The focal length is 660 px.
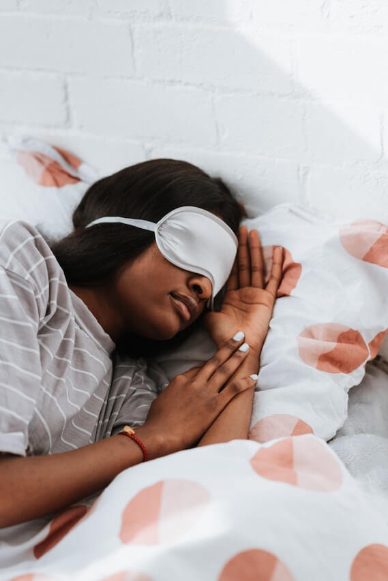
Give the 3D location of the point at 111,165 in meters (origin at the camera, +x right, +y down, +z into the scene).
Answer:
(-0.18, -0.27, 1.40)

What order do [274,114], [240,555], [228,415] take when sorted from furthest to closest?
[274,114] → [228,415] → [240,555]

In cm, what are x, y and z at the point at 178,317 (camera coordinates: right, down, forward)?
(-3, 5, 113)

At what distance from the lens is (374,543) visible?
738 millimetres

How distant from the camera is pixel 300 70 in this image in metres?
1.15

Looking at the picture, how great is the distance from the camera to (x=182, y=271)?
3.65ft

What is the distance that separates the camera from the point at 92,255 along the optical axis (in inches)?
43.9

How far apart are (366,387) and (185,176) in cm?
49

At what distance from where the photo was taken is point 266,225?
49.1 inches

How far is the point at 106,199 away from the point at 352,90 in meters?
0.47

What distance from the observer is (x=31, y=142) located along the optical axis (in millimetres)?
1423

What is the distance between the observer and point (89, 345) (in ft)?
3.55

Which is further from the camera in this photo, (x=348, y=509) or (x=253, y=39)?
(x=253, y=39)

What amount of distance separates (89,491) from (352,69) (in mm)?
797

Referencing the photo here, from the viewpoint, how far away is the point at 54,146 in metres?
1.44

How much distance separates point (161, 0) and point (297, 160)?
1.25ft

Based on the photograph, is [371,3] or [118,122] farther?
[118,122]

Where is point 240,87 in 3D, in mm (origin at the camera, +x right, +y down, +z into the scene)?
(85, -373, 1208)

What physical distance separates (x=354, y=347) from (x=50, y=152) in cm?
76

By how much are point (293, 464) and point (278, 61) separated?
2.33 feet

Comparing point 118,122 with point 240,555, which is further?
point 118,122

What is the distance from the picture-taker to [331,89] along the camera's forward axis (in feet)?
3.75

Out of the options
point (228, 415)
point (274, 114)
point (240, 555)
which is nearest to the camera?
point (240, 555)
